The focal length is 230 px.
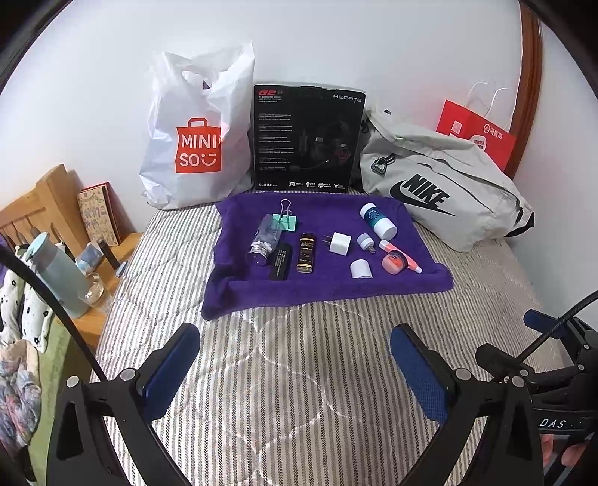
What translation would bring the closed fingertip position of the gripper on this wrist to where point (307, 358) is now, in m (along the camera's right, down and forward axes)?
(0.014, 0.084, 0.128)

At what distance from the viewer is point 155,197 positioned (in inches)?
15.77

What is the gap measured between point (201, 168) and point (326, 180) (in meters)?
0.265

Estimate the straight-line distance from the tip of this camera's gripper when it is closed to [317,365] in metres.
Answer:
0.156

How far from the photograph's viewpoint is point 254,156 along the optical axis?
0.431 metres

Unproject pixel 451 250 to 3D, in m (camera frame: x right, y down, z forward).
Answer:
(0.328, -0.019, 0.404)

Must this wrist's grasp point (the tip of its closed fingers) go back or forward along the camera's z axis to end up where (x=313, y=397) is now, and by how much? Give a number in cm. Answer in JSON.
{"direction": "forward", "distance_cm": 9.5}

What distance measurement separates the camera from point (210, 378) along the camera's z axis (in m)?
0.233

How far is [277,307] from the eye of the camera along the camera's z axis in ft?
1.002

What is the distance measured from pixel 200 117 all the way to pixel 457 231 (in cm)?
52.0

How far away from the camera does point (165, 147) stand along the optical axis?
33.9 centimetres

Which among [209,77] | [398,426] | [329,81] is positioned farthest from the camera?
[329,81]

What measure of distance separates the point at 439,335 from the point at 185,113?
0.539 m

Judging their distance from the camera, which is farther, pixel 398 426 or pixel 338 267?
pixel 338 267

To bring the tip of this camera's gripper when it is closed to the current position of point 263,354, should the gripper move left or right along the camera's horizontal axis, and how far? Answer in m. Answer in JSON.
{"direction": "left", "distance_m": 0.039}

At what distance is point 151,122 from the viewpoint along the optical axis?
0.315 metres

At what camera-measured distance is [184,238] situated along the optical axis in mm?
386

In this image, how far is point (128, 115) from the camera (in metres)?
0.387

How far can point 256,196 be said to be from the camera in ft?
1.371

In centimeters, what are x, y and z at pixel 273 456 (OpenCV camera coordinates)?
(-2.3, 20.7, 17.5)

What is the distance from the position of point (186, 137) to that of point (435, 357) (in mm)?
431

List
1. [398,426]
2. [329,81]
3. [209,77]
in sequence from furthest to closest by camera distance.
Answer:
[329,81] > [209,77] > [398,426]

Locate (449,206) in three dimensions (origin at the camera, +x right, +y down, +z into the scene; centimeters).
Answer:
(29.7, -10.2, 36.2)

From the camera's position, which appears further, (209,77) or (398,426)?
(209,77)

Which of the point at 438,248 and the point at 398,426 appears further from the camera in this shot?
the point at 438,248

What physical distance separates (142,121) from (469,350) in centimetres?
83.6

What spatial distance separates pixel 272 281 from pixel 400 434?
0.823ft
